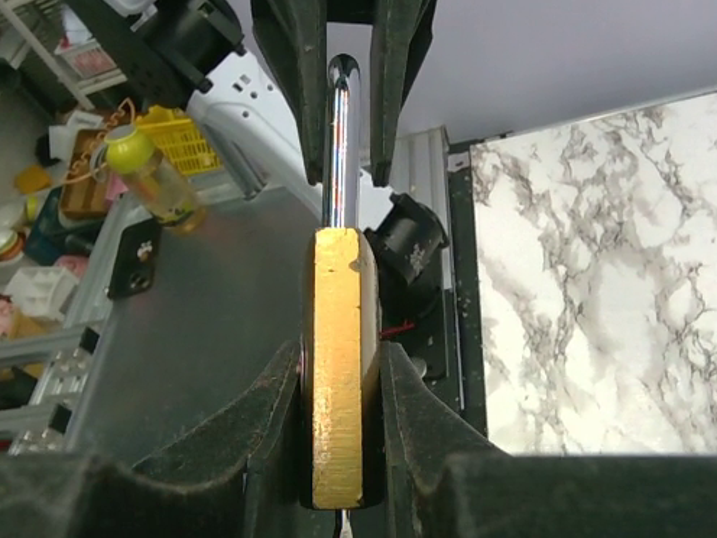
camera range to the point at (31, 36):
218 cm.
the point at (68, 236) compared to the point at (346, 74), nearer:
The point at (346, 74).
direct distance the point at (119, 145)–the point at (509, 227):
51 cm.
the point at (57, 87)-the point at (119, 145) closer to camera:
The point at (119, 145).
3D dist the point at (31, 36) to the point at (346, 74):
251 cm.
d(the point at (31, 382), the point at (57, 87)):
212 cm.
